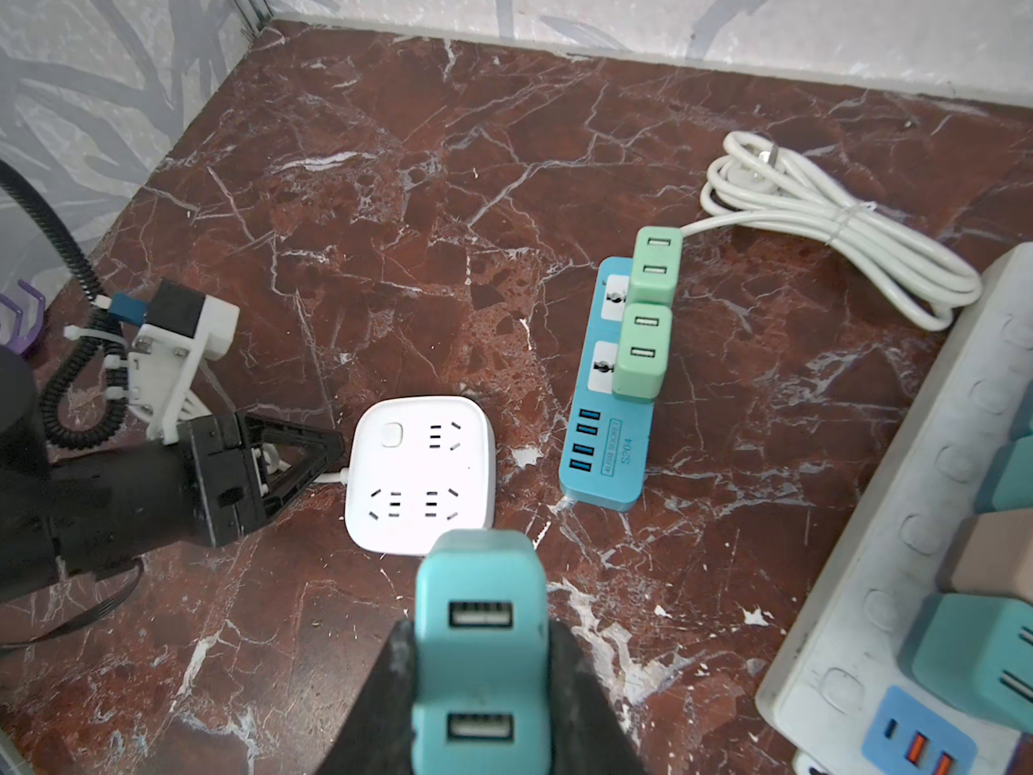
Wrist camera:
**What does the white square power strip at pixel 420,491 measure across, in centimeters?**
Around 10.1 cm, I'd say.

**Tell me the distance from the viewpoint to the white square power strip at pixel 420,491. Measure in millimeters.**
The camera is 285 mm from the white square power strip at pixel 420,491.

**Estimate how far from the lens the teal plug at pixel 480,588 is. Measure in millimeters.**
85 mm, roughly.

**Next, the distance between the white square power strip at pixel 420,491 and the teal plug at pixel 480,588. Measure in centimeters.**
20.5 cm

